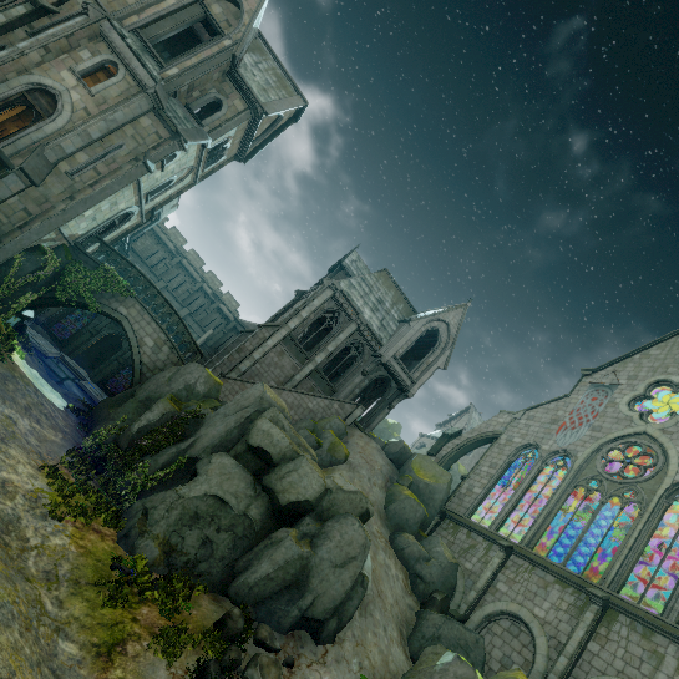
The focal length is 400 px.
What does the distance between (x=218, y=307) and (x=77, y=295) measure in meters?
24.1

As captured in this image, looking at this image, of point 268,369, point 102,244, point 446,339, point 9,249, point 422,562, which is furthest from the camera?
point 446,339

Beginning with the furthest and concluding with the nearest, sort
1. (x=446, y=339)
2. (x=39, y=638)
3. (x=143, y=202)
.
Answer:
(x=446, y=339) → (x=143, y=202) → (x=39, y=638)

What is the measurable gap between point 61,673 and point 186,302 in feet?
130

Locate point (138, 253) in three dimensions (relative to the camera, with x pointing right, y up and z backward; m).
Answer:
(-20.07, 8.50, -39.34)

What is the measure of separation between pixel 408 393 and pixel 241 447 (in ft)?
60.0

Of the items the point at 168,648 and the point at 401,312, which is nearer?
the point at 168,648

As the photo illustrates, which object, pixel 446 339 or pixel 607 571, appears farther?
pixel 446 339

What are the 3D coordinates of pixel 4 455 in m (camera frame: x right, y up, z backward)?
(-10.33, -3.58, -11.77)

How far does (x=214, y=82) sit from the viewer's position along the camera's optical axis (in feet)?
76.5

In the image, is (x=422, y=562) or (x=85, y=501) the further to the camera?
(x=422, y=562)

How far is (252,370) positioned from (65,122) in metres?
17.0

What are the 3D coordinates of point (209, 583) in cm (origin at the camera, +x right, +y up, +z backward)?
(-437, -821, -1295)

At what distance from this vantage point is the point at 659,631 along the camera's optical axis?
49.3 feet

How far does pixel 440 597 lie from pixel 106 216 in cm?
2663

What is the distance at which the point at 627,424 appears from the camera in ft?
77.9

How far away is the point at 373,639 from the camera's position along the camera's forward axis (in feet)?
45.9

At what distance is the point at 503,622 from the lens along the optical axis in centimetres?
1871

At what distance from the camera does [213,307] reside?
45075 mm

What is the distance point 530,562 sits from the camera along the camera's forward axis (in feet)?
65.9

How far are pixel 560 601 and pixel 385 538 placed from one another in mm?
8066

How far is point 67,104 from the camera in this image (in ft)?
60.7

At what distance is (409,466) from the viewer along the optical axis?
2676 centimetres
